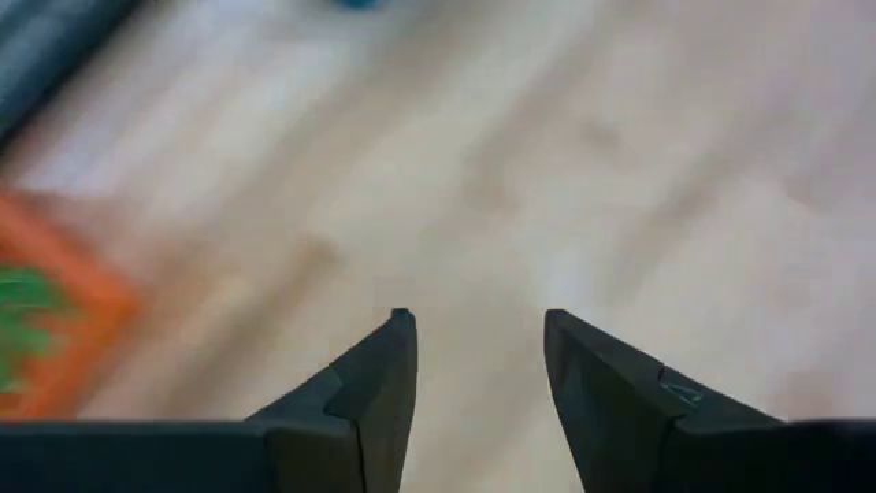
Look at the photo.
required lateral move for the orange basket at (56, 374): left
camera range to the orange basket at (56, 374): 246 mm
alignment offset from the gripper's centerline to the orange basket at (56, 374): left 227 mm, down 94 mm
